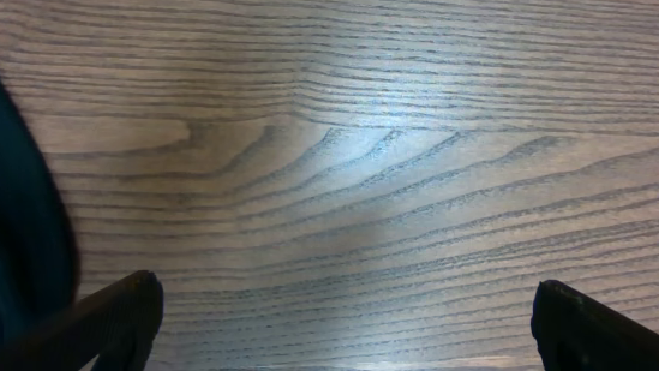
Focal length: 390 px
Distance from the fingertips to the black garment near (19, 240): 5.9 in.
